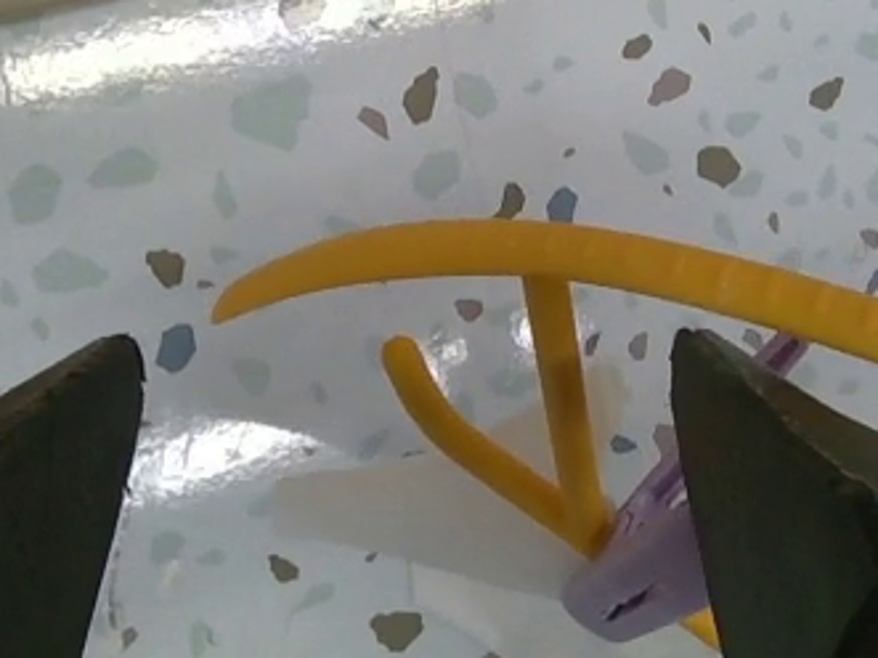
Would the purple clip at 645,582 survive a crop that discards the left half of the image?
yes
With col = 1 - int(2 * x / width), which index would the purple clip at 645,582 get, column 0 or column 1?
column 0
